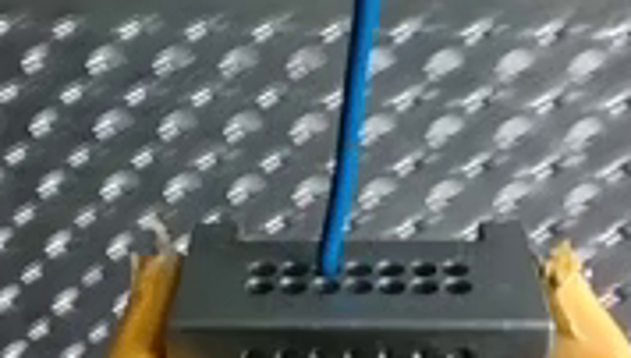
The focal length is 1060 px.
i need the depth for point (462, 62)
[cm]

30.0

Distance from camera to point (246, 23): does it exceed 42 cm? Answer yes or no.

no

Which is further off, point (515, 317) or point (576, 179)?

point (576, 179)

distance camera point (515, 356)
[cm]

11.4

